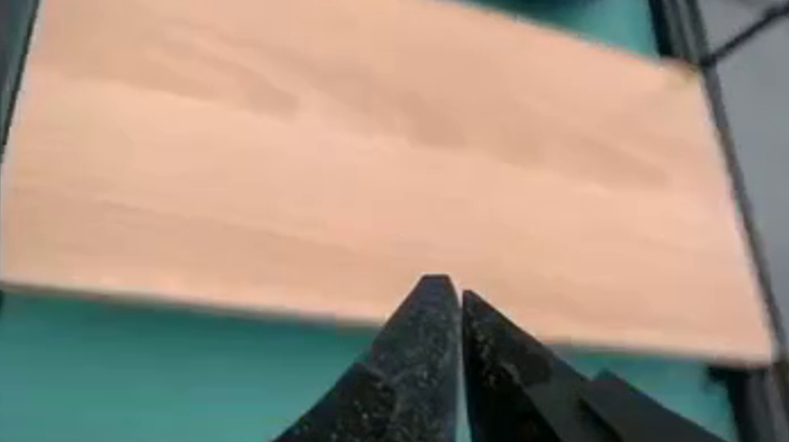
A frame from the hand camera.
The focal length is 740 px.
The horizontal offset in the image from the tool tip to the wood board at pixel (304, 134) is 1.7 inches left.
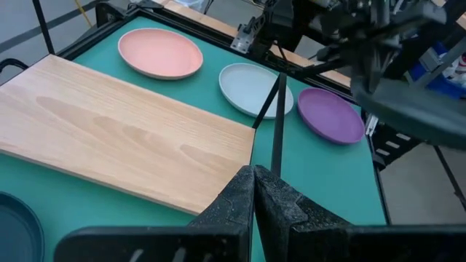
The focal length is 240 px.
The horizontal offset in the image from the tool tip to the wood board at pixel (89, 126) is 9.1 inches left.
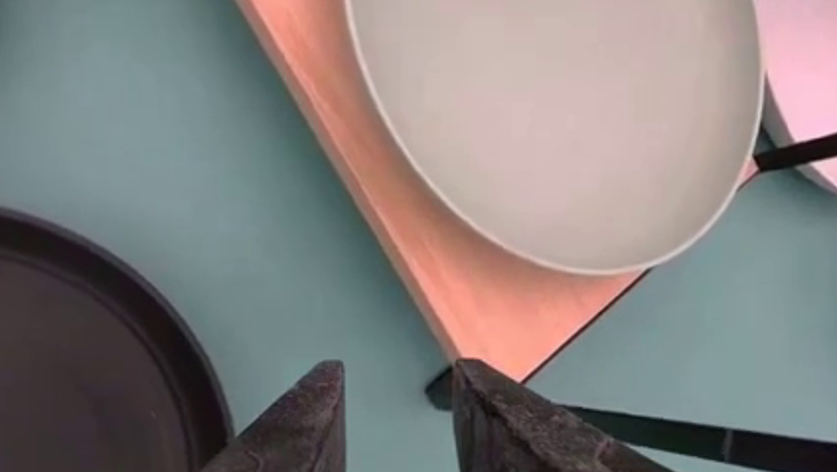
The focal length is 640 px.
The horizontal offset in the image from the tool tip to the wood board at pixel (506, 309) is 2.1 inches right.
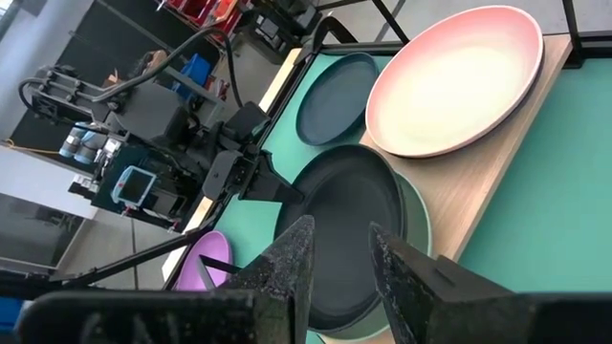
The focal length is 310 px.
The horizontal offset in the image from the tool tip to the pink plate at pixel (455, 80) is 6.8 inches right.
